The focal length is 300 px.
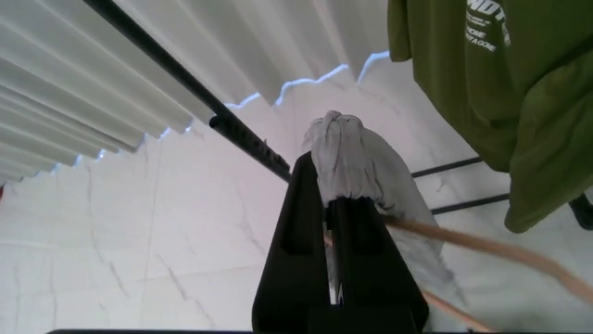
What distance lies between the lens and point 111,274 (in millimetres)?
1507

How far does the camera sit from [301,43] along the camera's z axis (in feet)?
4.100

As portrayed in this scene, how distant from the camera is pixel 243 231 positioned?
4.327ft

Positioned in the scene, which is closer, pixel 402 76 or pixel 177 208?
pixel 402 76

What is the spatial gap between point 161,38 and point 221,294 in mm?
1053

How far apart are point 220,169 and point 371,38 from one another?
0.921m

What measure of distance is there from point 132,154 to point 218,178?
2.285 feet

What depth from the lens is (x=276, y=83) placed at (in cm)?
145.3

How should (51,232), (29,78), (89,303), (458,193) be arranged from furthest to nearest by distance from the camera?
1. (51,232)
2. (89,303)
3. (29,78)
4. (458,193)

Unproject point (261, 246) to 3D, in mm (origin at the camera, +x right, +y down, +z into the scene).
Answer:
(-139, 326, 1258)

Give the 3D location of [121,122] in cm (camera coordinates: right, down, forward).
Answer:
(-92.9, -25.0, 159.6)

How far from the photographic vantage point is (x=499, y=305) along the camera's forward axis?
0.881 m

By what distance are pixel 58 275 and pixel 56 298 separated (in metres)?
0.128

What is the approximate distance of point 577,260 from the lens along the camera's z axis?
0.852 m

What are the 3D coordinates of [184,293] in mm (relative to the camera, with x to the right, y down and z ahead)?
(-483, 549, 1307)

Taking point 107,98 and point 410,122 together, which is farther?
point 107,98

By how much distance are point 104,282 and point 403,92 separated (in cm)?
170.1

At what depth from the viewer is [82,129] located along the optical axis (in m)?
1.552

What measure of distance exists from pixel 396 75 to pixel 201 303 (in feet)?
4.222

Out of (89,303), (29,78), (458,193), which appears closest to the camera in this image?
(458,193)

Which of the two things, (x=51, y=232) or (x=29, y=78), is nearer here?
(x=29, y=78)

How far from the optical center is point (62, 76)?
4.085ft

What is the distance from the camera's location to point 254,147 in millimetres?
625
